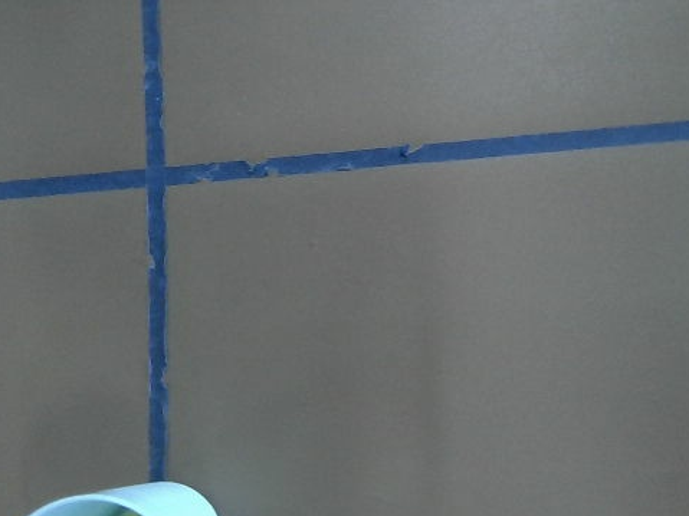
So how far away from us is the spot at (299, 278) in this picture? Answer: That's 33.3 cm.
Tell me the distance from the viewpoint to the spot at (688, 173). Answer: The spot at (688, 173) sits about 32.4 cm away.
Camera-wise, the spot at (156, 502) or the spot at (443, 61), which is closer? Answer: Going with the spot at (156, 502).
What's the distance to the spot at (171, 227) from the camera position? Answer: Estimated at 34.2 cm.
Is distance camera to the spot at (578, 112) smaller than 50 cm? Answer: Yes
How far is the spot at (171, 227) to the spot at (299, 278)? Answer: 7.2 cm or so.
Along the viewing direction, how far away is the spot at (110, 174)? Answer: 34.9 cm.
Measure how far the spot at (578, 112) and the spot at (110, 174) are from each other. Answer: roughly 24.3 cm
